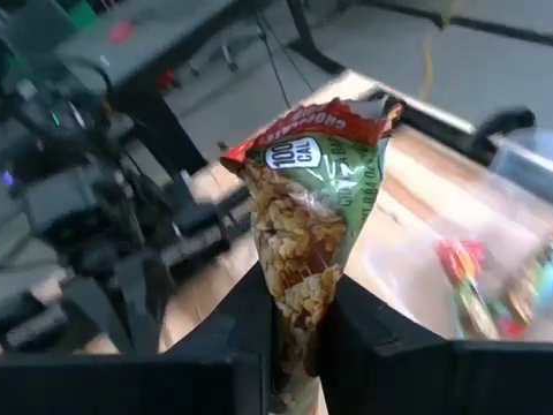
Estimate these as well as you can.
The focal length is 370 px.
range to the surface at (61, 183) ... 23.8 centimetres.
range to the green granola bar at (311, 219) ... 7.7 centimetres.
viewer distance to the surface at (300, 84) ... 240.0 centimetres.
the surface at (302, 190) range from camera ... 7.8 centimetres.
3D dist the surface at (61, 183) to the green granola bar at (311, 219) ... 22.0 centimetres.
the surface at (295, 379) range from camera ... 8.4 centimetres.
the surface at (543, 47) distance from lens ... 173.9 centimetres.
